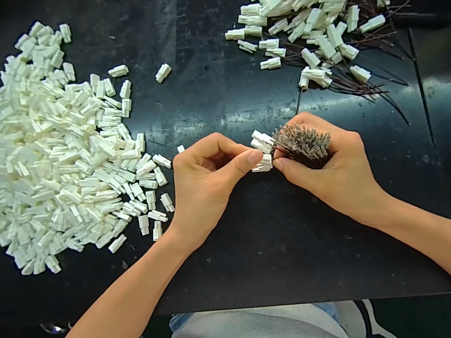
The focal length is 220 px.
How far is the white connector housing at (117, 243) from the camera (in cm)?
29.0
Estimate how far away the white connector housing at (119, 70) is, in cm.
30.6
